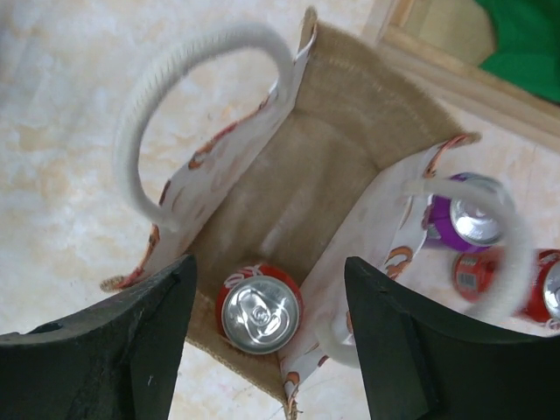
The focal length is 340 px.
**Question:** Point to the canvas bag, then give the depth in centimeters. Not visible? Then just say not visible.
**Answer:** (333, 166), 36.7 cm

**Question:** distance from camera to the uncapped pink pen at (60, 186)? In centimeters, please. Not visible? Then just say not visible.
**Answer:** not visible

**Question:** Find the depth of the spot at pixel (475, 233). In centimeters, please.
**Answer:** roughly 26.1 cm

